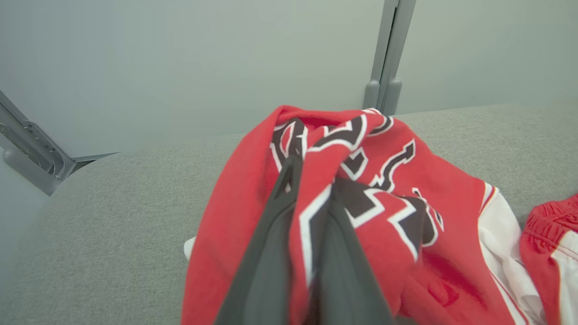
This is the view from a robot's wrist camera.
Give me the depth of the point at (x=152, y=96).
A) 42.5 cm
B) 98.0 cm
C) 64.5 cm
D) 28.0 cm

C) 64.5 cm

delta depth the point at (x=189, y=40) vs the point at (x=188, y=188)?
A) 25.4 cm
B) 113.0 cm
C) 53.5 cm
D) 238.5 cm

A) 25.4 cm

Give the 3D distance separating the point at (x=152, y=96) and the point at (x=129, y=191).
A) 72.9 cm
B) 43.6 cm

B) 43.6 cm

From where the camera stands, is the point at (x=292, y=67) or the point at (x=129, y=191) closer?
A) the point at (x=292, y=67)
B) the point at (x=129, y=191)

B) the point at (x=129, y=191)

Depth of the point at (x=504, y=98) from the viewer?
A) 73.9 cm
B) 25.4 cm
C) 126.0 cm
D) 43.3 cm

A) 73.9 cm

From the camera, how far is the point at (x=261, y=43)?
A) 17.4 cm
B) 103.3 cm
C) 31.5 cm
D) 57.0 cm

D) 57.0 cm

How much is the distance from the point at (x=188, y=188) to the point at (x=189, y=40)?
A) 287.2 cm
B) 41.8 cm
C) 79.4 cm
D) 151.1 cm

B) 41.8 cm

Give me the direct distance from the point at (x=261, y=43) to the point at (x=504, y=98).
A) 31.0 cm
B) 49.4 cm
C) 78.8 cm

C) 78.8 cm

